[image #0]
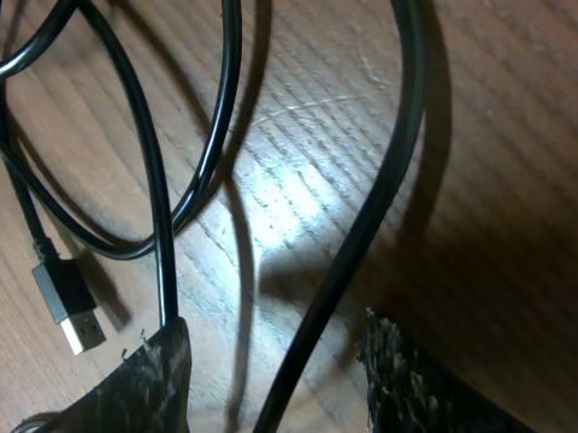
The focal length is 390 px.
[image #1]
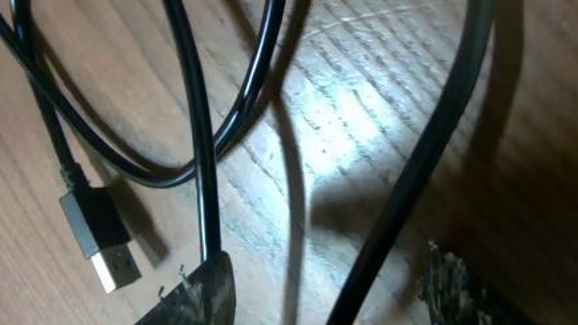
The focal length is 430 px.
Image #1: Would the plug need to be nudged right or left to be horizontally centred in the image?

Right

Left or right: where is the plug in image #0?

Left

